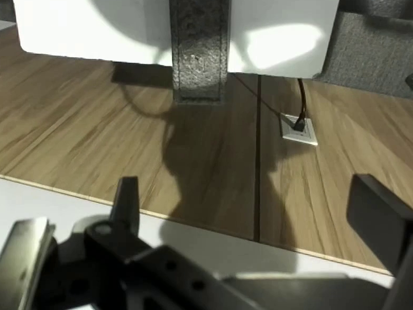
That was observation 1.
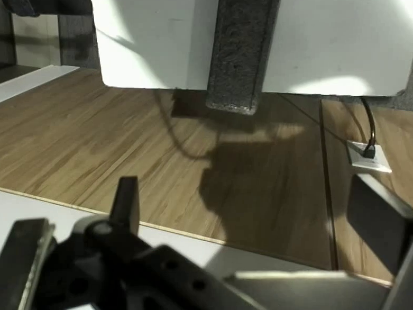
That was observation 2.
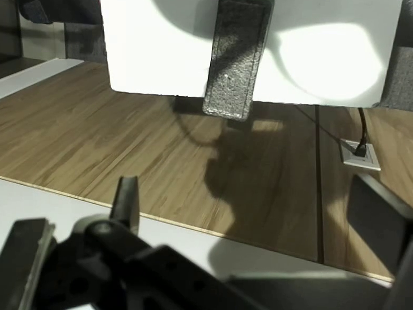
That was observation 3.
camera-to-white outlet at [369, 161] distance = 95.8 centimetres
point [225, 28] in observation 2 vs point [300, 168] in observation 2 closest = point [225, 28] in observation 2
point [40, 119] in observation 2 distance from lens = 99.3 centimetres
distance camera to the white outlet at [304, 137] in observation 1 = 93.5 centimetres
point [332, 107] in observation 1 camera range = 113.6 centimetres
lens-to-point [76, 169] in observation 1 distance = 66.9 centimetres
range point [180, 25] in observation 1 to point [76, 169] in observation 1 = 43.0 centimetres
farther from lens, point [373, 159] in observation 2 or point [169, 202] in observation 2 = point [373, 159] in observation 2
